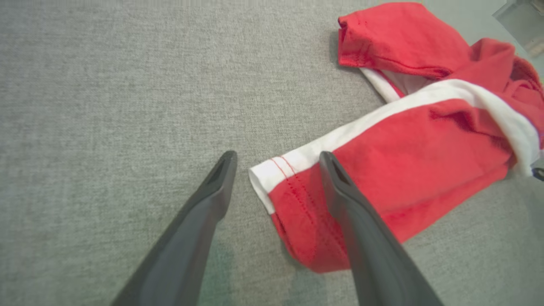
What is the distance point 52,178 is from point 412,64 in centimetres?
19.8

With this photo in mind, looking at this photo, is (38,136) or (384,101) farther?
(384,101)

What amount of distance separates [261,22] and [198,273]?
15.1 cm

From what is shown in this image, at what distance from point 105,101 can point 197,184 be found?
58 millimetres

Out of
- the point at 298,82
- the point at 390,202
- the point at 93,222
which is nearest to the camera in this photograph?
the point at 93,222

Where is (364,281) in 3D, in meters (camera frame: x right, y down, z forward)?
(0.029, 0.042, 0.063)

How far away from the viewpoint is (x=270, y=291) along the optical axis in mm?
89

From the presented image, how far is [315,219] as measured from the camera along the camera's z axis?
3.91 inches

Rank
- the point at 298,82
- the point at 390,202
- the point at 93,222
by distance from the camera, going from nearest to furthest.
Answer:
the point at 93,222, the point at 390,202, the point at 298,82

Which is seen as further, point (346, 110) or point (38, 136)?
point (346, 110)

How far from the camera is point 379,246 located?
0.207ft

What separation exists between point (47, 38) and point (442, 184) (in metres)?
0.219

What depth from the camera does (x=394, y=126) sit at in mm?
113

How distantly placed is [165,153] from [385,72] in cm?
15.1

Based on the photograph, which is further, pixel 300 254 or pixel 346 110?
pixel 346 110

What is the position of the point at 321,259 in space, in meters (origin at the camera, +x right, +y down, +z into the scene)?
(0.023, 0.052, 0.094)

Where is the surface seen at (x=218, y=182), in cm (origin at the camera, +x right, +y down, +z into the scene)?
(-2.1, 1.4, 8.3)

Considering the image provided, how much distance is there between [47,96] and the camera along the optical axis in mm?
88

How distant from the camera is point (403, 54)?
0.437 feet

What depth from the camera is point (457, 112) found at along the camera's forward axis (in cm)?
12.2

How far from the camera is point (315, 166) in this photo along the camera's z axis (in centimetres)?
10.9

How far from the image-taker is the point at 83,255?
0.243 ft

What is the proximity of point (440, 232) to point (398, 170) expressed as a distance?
6.1cm
